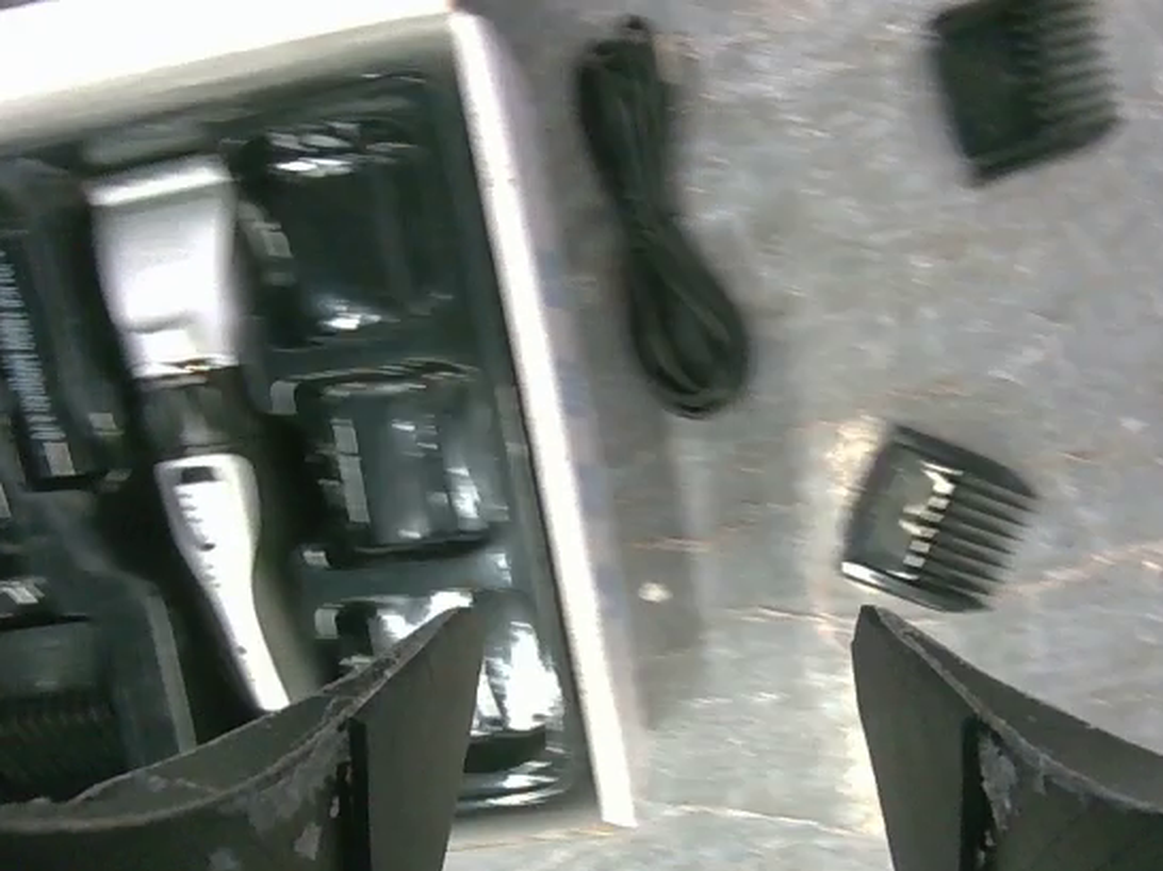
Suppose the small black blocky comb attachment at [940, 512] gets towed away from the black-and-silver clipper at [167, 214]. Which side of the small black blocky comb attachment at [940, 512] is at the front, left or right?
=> Right.
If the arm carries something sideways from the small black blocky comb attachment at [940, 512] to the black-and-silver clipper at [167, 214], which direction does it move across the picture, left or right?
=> Left.
